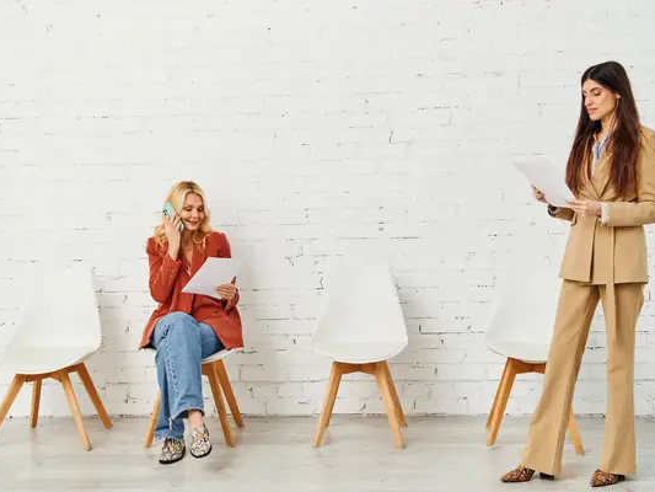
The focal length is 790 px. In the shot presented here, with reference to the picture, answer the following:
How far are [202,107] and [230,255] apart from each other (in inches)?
29.9

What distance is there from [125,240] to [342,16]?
1.52m

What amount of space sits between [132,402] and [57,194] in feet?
3.60

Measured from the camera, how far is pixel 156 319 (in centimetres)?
345

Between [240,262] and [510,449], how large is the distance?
1382mm

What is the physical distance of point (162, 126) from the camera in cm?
390

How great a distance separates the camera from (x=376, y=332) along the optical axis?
3698 mm

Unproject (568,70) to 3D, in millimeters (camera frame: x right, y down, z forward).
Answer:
(1144, -832, 3776)

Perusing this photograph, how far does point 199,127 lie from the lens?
3892 millimetres

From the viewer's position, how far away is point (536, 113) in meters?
3.80

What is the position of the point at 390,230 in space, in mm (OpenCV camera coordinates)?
(306, -75, 3880)

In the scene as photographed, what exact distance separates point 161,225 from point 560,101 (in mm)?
1969

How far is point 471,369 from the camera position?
3.88m

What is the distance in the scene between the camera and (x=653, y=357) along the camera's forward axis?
3.83 metres

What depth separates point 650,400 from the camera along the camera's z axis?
3.83 metres

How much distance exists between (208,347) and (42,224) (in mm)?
1211

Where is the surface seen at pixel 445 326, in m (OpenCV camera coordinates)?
(0.58, 0.39, 3.88)

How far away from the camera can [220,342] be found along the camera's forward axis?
134 inches
